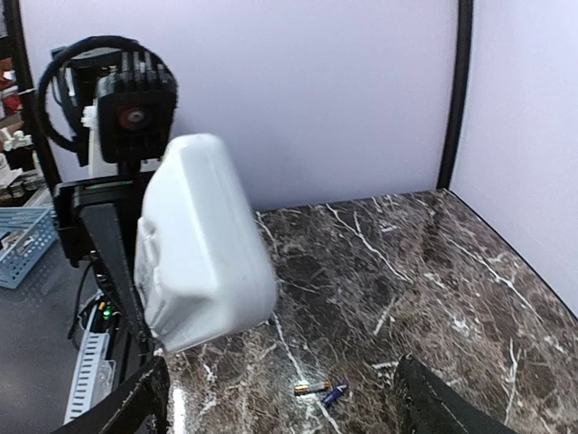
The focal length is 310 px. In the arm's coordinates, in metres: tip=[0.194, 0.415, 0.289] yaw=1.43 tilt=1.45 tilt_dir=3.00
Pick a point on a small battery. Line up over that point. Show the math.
Small battery: pixel (344, 386)
Spot straight below the gripper: (281, 374)
Offset right in the image ~ 0.072 m
Offset up in the image ~ 0.123 m, after correcting for the viewing angle (in raw pixels, the point is below the landing spot)
Image right, in the arm's axes = (cos(yaw), sin(yaw)) = (cos(1.43), sin(1.43)) = (0.140, 0.990)
Image up, in the arm's axes = (-sin(yaw), cos(yaw)) = (-0.990, 0.140)
Move = offset right * image right + offset up * image up = 0.072 * (0.140, 0.990) + 0.123 * (-0.990, 0.140) = (-0.112, 0.088) m
New position = tip + move = (0.194, 0.415) + (-0.112, 0.088) = (0.082, 0.503) m
Length of the move = sqrt((-0.112)**2 + 0.088**2) = 0.142 m
Lined up before the move (within 0.02 m)? 0.142 >= 0.02, so no
